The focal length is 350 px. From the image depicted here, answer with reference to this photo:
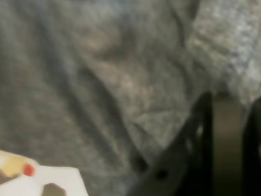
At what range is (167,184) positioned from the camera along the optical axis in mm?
81

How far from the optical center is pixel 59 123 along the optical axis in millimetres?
167

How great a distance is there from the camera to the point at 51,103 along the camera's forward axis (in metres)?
0.168

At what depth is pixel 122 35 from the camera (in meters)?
0.156

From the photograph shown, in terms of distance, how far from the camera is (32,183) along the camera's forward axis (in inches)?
7.18

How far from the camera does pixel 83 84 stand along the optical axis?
16.3 cm

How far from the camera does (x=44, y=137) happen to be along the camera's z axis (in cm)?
17.0

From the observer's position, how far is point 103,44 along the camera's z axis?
158mm

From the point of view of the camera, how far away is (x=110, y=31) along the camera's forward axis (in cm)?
15.7
